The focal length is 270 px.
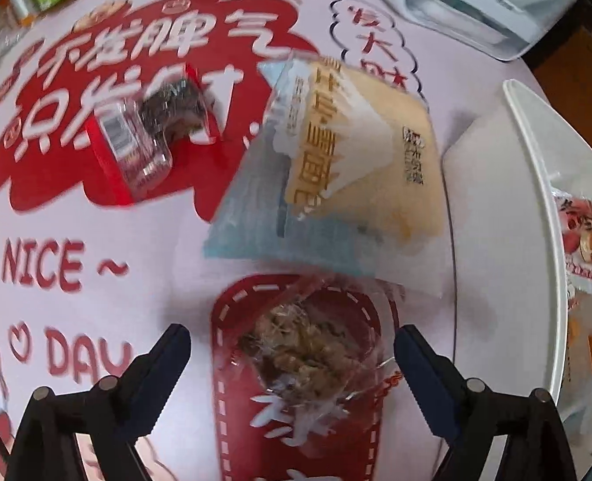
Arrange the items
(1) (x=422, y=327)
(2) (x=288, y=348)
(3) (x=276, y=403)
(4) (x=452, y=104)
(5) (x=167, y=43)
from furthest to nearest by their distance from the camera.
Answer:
(4) (x=452, y=104)
(5) (x=167, y=43)
(1) (x=422, y=327)
(3) (x=276, y=403)
(2) (x=288, y=348)

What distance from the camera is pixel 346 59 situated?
7.54 inches

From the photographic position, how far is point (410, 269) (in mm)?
142

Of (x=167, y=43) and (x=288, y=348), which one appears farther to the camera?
(x=167, y=43)

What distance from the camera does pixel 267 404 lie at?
12.5cm

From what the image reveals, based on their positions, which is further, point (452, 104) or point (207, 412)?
point (452, 104)

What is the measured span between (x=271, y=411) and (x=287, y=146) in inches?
5.26

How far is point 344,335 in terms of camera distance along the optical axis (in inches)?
4.60

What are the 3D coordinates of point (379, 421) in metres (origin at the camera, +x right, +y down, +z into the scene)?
(0.051, 0.108, 0.131)

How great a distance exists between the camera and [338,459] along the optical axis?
0.400 ft

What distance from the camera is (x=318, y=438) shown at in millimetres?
124

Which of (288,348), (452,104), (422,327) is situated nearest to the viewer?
(288,348)

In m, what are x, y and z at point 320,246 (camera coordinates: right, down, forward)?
(0.011, 0.003, 0.128)

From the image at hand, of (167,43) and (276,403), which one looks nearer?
(276,403)

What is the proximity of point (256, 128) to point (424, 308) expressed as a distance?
0.154 m

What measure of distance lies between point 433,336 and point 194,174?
17.7 cm

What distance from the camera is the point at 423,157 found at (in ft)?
0.487

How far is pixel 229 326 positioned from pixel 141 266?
5.9 cm

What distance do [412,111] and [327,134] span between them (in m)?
0.078

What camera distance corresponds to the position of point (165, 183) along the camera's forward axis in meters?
0.144

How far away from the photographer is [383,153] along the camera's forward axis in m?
0.136

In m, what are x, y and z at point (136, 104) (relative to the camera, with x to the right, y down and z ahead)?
(-0.113, -0.100, 0.152)

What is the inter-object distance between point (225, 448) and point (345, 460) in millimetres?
73
